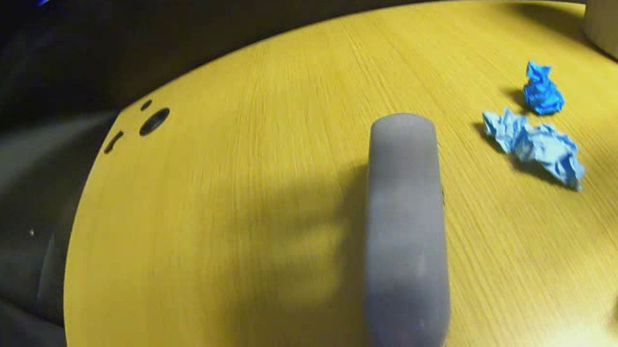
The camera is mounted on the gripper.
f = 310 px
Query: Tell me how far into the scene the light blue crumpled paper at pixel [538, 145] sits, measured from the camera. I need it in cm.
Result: 16.5cm, roughly.
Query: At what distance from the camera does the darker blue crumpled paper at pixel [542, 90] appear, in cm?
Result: Close to 18.6cm.
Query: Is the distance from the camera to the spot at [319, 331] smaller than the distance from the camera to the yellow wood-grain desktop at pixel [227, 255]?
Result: Yes.
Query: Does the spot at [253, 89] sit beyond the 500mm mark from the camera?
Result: No.
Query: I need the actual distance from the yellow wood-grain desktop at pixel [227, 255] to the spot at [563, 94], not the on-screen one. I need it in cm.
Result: Just about 33.2cm.
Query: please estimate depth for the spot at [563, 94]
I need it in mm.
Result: Maybe 204mm.
